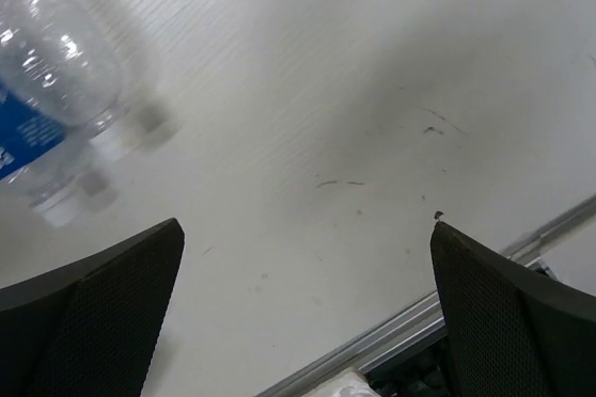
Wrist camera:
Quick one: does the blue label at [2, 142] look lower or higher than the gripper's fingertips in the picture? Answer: Higher
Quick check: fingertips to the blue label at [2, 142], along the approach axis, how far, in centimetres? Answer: Approximately 8.6 centimetres
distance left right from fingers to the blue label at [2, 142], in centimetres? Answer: Left 18.0 centimetres
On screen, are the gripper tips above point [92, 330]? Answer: Yes
